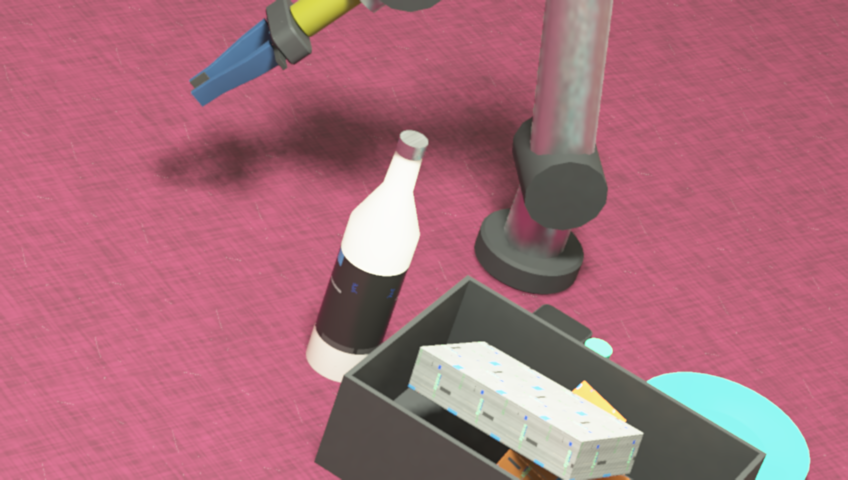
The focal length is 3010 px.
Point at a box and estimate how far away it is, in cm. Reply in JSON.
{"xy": [525, 411], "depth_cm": 304.9}
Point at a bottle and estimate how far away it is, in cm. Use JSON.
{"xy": [369, 267], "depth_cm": 316.4}
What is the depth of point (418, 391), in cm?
314.0
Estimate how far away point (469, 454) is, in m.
3.021
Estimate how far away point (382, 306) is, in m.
3.199
